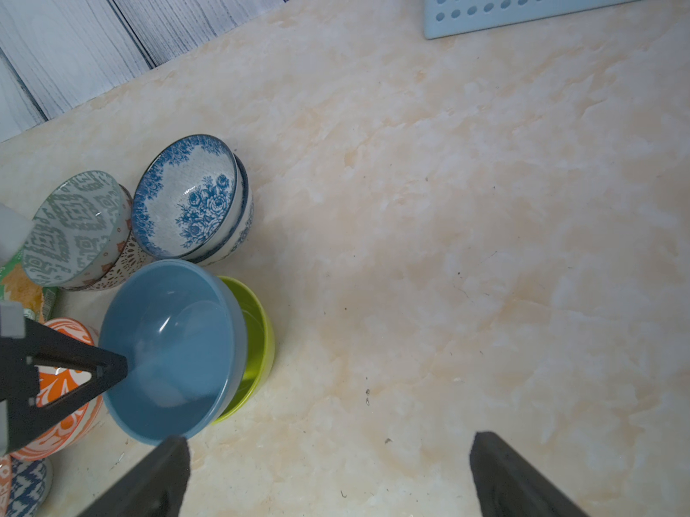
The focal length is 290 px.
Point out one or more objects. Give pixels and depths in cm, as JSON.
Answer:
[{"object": "grey-green bowl", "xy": [73, 228], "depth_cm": 29.1}, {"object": "lime bowl", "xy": [256, 349], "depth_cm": 22.1}, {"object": "white dark-patterned bowl", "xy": [126, 264], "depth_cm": 27.7}, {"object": "blue bowl", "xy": [170, 349], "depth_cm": 22.3}]

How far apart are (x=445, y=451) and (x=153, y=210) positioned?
331mm

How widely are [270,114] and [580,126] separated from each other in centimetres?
30.7

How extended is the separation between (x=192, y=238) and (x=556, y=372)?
0.334 meters

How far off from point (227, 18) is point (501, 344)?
53.2 centimetres

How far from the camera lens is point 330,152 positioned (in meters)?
0.313

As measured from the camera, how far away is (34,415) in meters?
0.133

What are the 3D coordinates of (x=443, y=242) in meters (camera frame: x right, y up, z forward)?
(0.085, 0.013, 0.260)

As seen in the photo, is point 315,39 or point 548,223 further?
point 315,39

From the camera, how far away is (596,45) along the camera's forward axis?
28.4 cm

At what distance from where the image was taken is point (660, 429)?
196 mm

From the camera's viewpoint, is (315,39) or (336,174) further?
(315,39)

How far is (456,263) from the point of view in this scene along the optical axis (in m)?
0.253

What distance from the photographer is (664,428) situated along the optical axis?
19.6cm

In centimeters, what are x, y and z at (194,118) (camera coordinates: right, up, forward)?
(-19.9, 17.2, 37.4)

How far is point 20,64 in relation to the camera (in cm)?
40.8

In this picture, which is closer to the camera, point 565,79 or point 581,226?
point 581,226

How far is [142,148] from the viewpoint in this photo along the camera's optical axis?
381 millimetres
